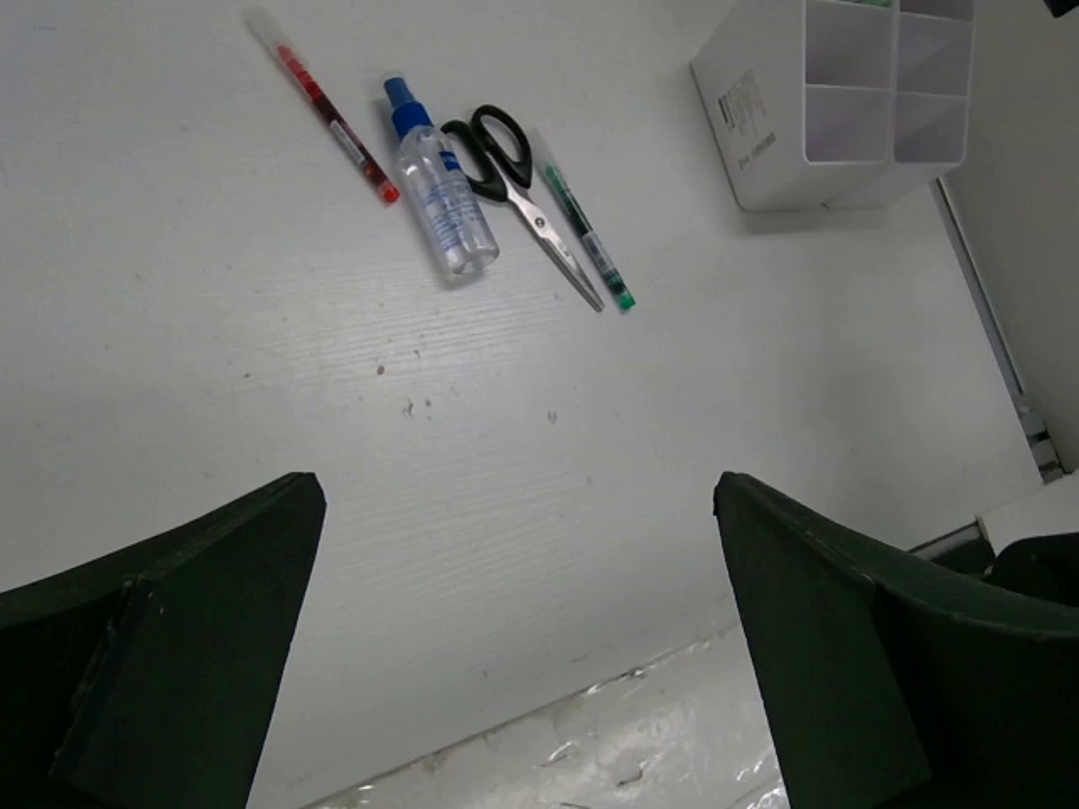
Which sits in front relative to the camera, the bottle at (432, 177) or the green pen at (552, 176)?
the bottle

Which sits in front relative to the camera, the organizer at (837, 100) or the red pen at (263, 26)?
the red pen

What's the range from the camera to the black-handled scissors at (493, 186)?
approximately 42.9 centimetres

